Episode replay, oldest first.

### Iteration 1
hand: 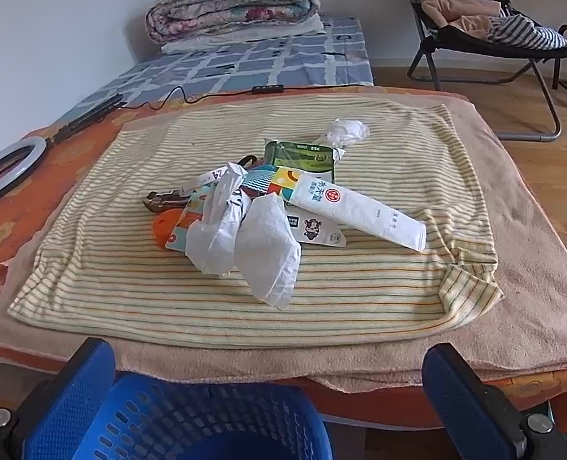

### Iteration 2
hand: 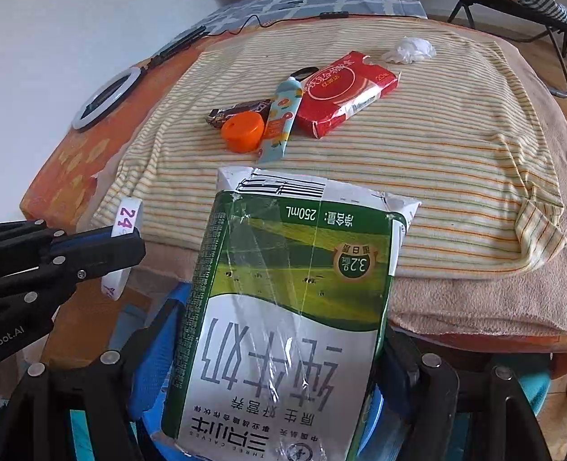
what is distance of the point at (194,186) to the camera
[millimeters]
270 mm
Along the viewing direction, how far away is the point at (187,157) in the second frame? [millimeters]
293 mm
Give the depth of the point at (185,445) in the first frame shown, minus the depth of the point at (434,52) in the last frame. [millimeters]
142 mm
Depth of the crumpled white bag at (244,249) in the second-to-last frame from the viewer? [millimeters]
305 mm
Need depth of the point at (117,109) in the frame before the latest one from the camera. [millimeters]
817 mm
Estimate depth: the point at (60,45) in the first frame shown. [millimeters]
978 mm
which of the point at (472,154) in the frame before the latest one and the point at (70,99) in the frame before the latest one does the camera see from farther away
the point at (70,99) in the frame before the latest one
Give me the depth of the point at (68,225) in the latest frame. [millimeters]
336 mm
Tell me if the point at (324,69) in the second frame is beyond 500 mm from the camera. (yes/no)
no
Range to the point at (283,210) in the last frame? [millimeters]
104 mm
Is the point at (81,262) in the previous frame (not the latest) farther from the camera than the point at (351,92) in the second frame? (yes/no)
yes
